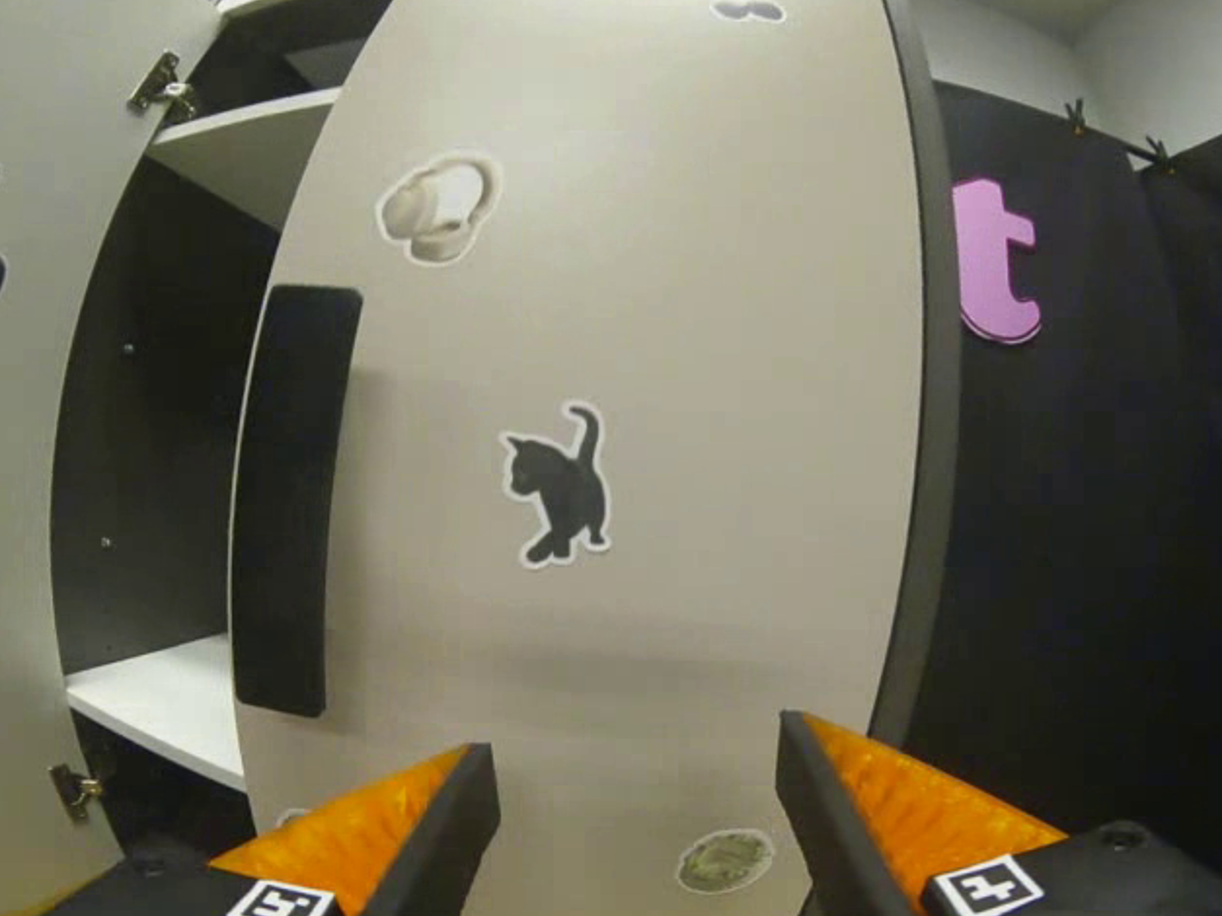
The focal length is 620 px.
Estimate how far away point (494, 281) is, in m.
0.199
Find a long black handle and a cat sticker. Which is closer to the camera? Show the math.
Long black handle: pixel (308, 314), depth: about 15.8 cm
Cat sticker: pixel (550, 474), depth: about 19.6 cm
Depths: 15.8 < 19.6
Closer: long black handle
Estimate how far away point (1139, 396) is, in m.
0.669
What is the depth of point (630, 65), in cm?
21.0
